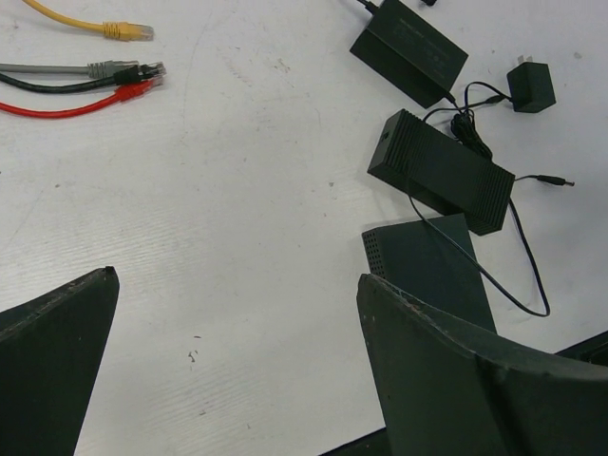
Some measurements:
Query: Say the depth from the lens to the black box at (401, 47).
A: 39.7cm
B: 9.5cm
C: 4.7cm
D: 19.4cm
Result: A
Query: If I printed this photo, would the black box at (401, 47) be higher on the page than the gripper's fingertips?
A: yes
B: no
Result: A
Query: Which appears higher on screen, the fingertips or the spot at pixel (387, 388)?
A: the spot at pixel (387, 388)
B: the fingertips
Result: B
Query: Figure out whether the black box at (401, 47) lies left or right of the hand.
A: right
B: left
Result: A
